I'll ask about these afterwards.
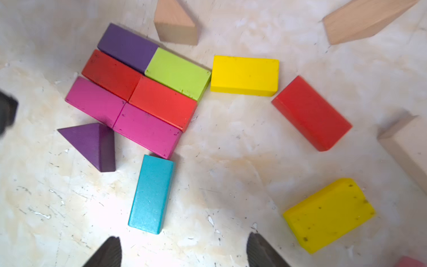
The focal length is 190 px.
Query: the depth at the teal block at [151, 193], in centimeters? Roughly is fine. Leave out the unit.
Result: 17
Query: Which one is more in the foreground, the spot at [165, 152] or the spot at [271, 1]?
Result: spot at [165, 152]
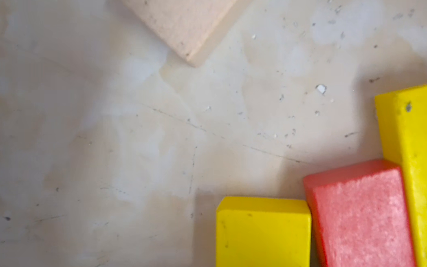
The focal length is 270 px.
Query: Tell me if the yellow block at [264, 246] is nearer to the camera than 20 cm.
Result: Yes
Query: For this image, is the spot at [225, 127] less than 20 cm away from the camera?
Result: Yes
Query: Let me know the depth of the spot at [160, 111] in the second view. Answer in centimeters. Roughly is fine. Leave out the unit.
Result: 10
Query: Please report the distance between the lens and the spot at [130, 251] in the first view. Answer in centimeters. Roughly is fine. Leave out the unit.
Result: 17
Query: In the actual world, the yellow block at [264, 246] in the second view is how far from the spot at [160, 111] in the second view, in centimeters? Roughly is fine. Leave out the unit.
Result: 6
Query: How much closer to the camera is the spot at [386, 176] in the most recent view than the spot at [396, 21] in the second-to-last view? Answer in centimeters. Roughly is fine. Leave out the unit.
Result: 15
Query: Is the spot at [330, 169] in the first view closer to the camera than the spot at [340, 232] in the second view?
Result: No
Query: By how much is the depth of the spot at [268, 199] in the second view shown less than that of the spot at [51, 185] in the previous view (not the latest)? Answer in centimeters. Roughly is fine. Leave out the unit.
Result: 8
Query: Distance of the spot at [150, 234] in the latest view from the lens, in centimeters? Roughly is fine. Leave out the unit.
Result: 10
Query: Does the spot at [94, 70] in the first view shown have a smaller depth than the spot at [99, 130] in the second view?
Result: No
